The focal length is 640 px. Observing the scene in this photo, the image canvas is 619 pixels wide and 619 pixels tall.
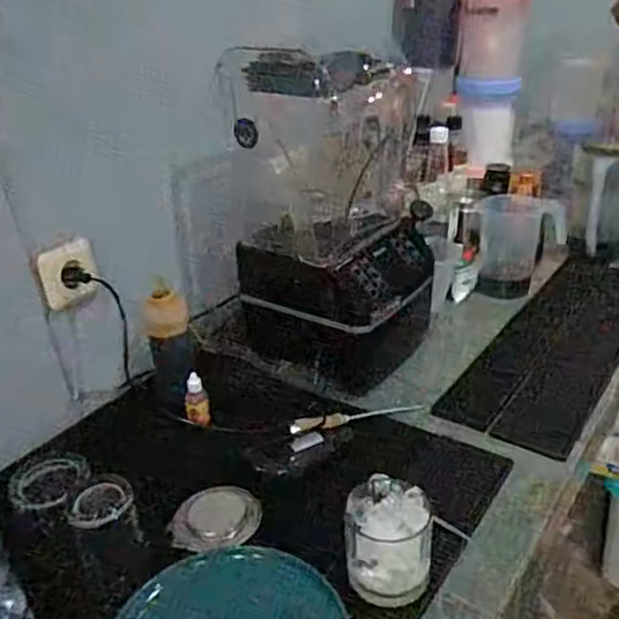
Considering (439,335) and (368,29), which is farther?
(368,29)

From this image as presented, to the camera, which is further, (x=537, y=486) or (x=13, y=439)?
(x=13, y=439)

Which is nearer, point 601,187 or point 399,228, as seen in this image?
point 399,228

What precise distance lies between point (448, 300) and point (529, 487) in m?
0.506

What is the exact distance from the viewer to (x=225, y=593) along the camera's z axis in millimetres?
606

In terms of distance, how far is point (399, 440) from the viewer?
85.1 centimetres

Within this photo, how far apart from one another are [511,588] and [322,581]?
19.8cm

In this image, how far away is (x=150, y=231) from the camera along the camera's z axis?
104.3 centimetres

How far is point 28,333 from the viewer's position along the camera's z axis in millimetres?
855

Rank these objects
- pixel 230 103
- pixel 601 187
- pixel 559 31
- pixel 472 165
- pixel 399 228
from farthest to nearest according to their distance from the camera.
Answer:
pixel 559 31 → pixel 472 165 → pixel 601 187 → pixel 399 228 → pixel 230 103

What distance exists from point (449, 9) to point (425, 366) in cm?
85.4

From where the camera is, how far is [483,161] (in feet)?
4.638

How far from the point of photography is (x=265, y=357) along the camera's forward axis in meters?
1.036

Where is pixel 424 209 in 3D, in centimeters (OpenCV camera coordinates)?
(20.4, -17.8, 114.3)

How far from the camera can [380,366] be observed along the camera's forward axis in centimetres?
104.2

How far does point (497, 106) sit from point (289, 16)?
18.69 inches

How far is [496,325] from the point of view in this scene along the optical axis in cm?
118.5

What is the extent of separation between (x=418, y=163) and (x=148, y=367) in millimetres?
612

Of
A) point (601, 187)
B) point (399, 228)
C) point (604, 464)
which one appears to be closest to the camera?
point (399, 228)

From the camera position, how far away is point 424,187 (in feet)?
3.927

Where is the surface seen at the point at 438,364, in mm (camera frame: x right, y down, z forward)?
(216, 92, 1076)

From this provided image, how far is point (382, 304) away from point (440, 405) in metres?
0.171

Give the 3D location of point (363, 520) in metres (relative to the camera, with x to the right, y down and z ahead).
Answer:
(0.053, 0.209, 0.636)
